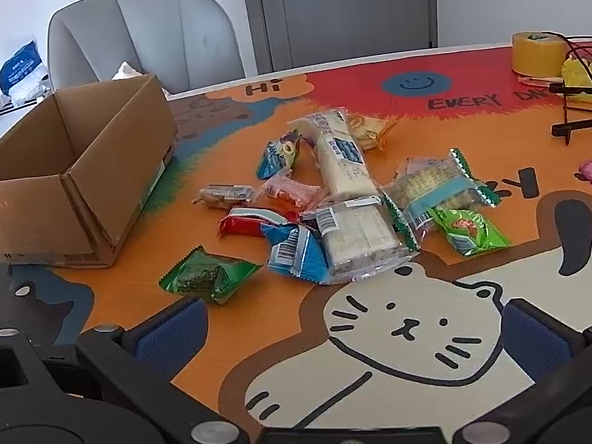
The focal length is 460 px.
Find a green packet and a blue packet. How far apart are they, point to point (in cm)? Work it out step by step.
Green packet: at (470, 230), depth ≈ 31.8 cm
Blue packet: at (295, 255), depth ≈ 31.8 cm
Offset in the image plane ≈ 12.4 cm
Depth offset = 31.8 − 31.8 = 0.0 cm
Straight-line distance = √(offset in the image plane² + depth offset²) = √(12.4² + 0.0²) = 12.4 cm
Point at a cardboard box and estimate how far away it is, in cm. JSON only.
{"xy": [58, 193], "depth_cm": 30.0}
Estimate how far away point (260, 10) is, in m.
1.903
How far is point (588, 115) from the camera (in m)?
0.495
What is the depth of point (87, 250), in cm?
33.0
